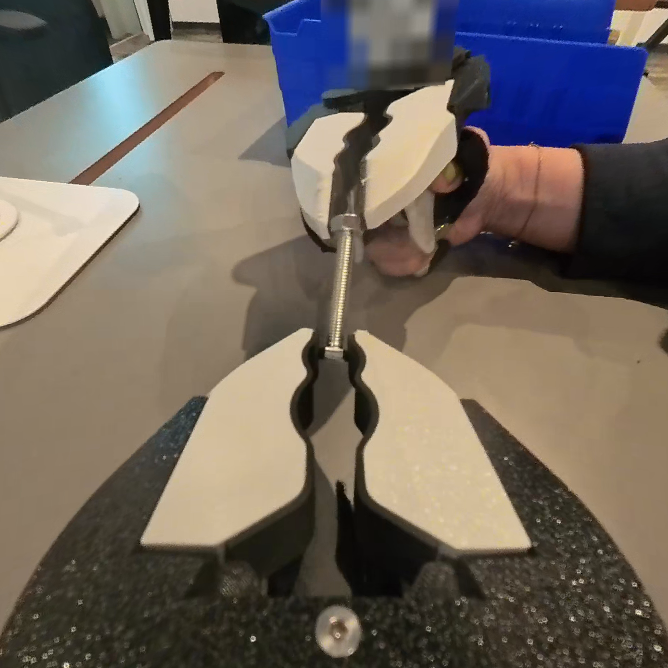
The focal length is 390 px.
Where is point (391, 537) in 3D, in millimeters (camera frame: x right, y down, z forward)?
(10, 37, 67)

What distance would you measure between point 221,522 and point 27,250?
0.308m

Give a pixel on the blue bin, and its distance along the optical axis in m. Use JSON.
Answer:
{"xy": [547, 75], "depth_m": 0.297}

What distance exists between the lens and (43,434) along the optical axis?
185mm

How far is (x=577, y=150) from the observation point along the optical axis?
243 mm

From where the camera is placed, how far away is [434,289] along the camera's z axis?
261mm

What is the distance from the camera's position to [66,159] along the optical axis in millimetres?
390

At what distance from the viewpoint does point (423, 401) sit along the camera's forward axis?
0.094 meters

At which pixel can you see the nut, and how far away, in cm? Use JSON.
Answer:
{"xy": [346, 221], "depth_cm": 12.7}

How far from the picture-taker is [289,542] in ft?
0.227

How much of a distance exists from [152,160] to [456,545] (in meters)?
0.433

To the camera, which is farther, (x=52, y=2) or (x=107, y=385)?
(x=52, y=2)

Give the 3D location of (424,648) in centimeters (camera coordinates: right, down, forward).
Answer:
(1.1, 3.9, 4.5)

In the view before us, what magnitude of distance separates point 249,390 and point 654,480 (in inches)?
7.46

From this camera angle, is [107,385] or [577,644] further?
[107,385]

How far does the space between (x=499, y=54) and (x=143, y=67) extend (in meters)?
0.532

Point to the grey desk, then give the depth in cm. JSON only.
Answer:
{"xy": [72, 425], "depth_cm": 18.9}

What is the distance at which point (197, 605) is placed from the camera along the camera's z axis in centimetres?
4.9

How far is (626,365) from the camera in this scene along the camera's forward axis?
0.712 feet

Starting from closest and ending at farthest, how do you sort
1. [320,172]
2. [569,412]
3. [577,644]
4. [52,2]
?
[577,644] < [320,172] < [569,412] < [52,2]
